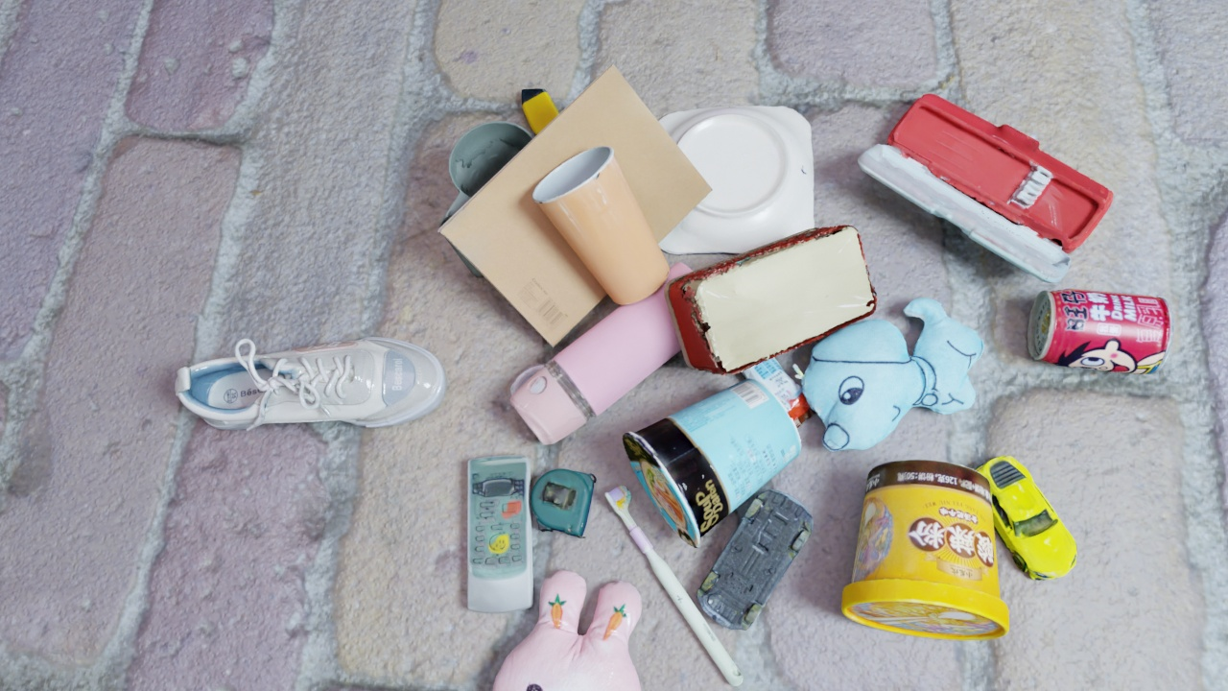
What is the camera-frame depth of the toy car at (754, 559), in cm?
73.0
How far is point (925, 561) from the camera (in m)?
0.625
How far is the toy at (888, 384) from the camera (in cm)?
76.0
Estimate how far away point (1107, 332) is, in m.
0.708
